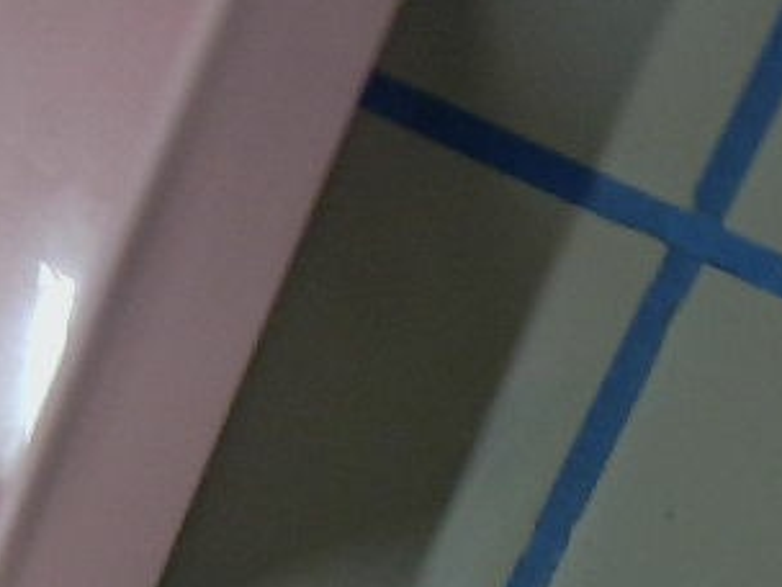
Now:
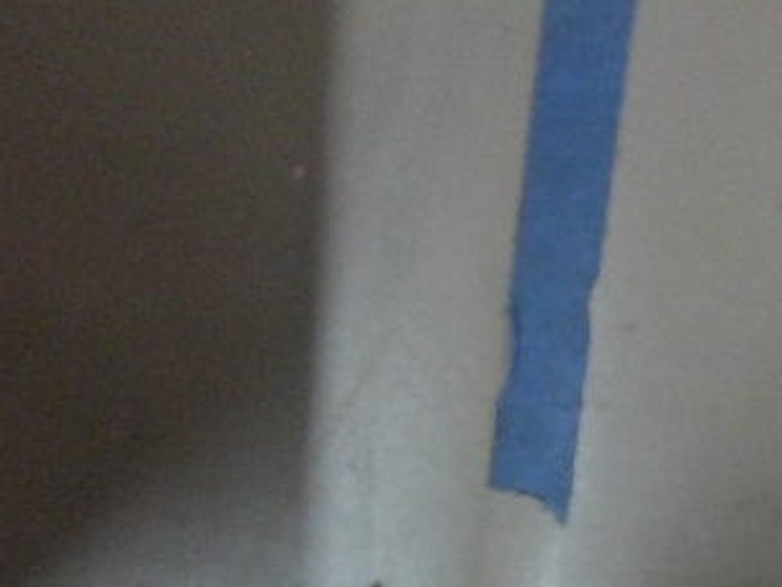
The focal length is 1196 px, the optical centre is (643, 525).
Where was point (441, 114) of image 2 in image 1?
[531, 430]
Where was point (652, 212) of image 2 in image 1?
[609, 497]
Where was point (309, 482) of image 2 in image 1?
[420, 567]
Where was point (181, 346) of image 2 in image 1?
[382, 490]
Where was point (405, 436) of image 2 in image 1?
[471, 559]
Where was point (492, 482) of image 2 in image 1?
out of view
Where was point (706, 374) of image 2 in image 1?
[612, 571]
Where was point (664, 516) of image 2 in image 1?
out of view
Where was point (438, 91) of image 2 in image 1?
[533, 420]
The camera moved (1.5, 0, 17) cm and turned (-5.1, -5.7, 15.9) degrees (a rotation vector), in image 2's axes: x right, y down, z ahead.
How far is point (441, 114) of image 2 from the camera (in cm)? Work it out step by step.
Same point in image 1: (531, 430)
Lens distortion: small
Without the rotation = (531, 430) rotated by (5.1, 5.7, -15.9) degrees = (612, 342)
Disparity in y = 342 - 114 = 228 px
Pixels from centre = 342 - 525 = -183 px
Depth = (focal length * move down - pixels from centre * move ahead) / disparity = (1196 * 0 - (-183) * 17) / 228 = (0 - (-3111)) / 228 = 3111 / 228 = 13.6 cm
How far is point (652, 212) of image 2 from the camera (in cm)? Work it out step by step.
Same point in image 1: (609, 497)
Lens distortion: small
Without the rotation = (609, 497) rotated by (5.1, 5.7, -15.9) degrees = (706, 385)
Disparity in y = 385 - 212 = 173 px
Pixels from centre = 385 - 525 = -140 px
Depth = (focal length * move down - pixels from centre * move ahead) / disparity = (1196 * 0 - (-140) * 17) / 173 = (0 - (-2380)) / 173 = 2380 / 173 = 13.8 cm
